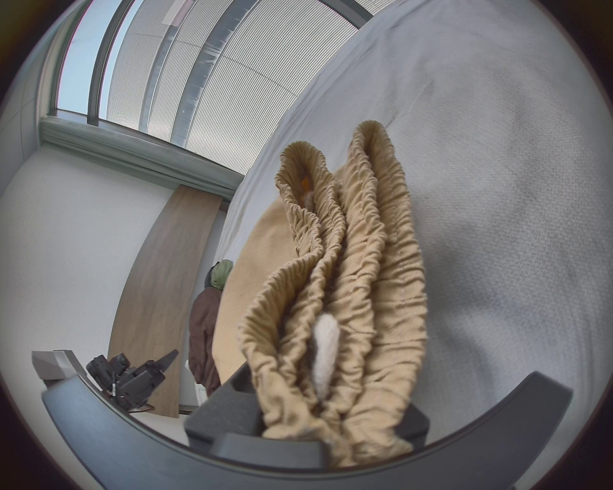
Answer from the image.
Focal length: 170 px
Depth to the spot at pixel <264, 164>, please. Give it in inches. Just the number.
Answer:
22.1
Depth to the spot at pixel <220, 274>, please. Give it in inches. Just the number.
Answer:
17.3
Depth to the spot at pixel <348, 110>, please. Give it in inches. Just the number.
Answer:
7.3
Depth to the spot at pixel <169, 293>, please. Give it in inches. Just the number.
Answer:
28.8
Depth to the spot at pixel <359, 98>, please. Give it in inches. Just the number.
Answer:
6.8
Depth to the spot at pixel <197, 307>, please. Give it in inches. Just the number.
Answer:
18.3
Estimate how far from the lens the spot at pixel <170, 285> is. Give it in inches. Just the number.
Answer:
29.7
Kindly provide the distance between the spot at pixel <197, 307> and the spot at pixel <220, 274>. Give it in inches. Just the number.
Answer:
6.5
